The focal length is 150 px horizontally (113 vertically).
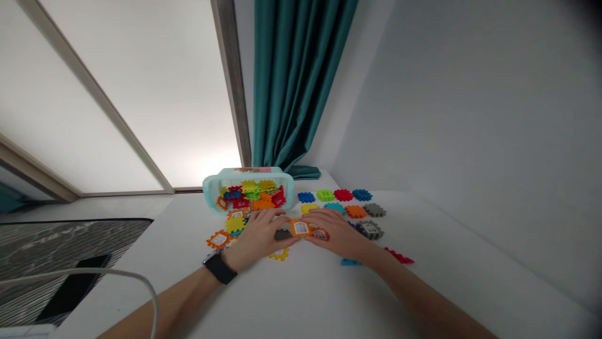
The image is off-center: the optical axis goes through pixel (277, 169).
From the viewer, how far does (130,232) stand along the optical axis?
568 mm

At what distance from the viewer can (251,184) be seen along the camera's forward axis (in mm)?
510

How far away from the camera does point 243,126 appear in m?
0.95

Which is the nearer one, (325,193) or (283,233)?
(283,233)

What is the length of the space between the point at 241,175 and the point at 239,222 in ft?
0.56

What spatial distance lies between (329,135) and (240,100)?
2.139ft

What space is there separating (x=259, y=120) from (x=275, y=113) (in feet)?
0.31

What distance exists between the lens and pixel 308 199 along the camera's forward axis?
506mm

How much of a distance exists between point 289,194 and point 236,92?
0.80m

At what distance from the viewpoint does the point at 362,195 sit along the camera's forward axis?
53.3cm

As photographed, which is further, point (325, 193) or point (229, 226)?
point (325, 193)

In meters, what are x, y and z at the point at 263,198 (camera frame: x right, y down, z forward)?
(-0.048, 0.131, 0.493)

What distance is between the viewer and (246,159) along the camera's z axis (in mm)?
1114

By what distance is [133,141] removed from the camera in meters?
1.02

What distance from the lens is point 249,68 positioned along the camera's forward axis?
73.3 centimetres

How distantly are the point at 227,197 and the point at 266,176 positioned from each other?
172mm

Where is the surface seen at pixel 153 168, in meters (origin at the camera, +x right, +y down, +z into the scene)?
(-1.040, -0.005, 1.220)

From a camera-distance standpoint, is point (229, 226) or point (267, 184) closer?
point (229, 226)

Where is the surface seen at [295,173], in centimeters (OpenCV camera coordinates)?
(13.0, 4.5, 111.9)

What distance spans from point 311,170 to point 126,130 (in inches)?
51.08

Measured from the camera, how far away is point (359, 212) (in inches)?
18.07
